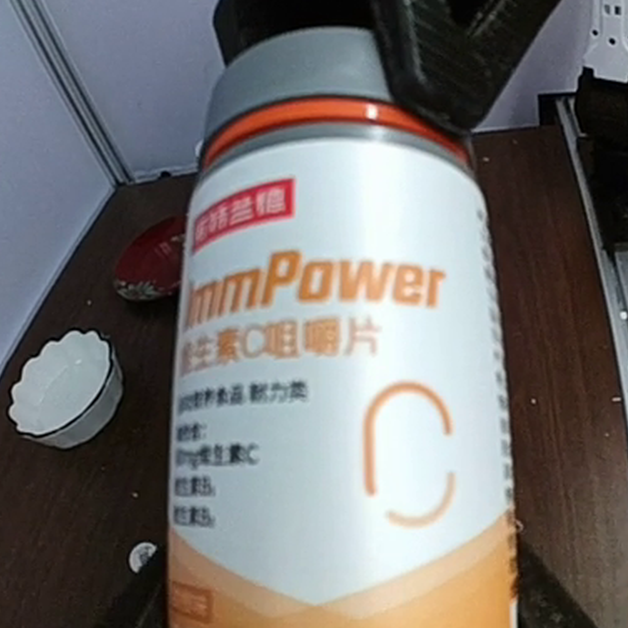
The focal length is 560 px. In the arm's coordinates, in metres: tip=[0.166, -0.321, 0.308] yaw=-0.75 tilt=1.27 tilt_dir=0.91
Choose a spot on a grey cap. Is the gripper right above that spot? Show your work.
Grey cap: pixel (319, 62)
Spot straight below the gripper: (343, 567)
Gap right in the image ≈ 0.015 m, after correcting for the viewing angle (in raw pixels, the point is left of the landing spot)
Gap up in the image ≈ 0.048 m
Image right, in the arm's axes = (cos(yaw), sin(yaw)) = (cos(-0.75), sin(-0.75)) = (0.732, -0.682)
Image up, in the arm's axes = (-sin(yaw), cos(yaw)) = (0.682, 0.732)
Move = gap right · image right + gap up · image up = 0.015 · (0.732, -0.682) + 0.048 · (0.682, 0.732) = (0.044, 0.025) m
Goal = tip + move = (0.166, -0.321) + (0.044, 0.025) = (0.210, -0.296) m
Length of the move = √(0.044² + 0.025²) = 0.051 m
Lined up (within 0.02 m)? 0.051 ≥ 0.02, so no
